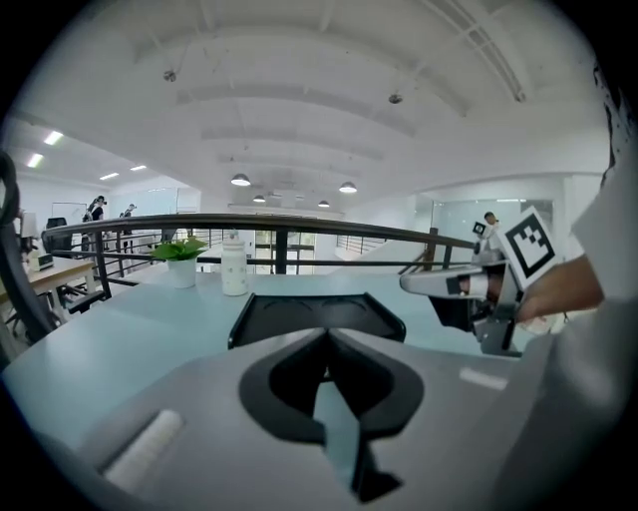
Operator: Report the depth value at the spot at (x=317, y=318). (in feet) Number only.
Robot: 0.8
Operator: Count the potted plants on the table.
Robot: One potted plant.
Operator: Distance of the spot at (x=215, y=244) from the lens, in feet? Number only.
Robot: 15.9
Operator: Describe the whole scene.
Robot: A gripper's dark jaws point over a pale table holding a black tray, a white bottle and a green plant in a white pot. On the right, a hand is at another device with a black-and-white square marker. Behind the table are a dark railing and a bright white room with hanging lamps and a few people in the background.
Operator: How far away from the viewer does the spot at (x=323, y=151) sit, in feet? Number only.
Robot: 13.7
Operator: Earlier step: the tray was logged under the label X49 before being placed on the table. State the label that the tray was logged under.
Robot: The tray was logged under the label X49.
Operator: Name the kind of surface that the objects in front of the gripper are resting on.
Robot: A pale blue-green tabletop.
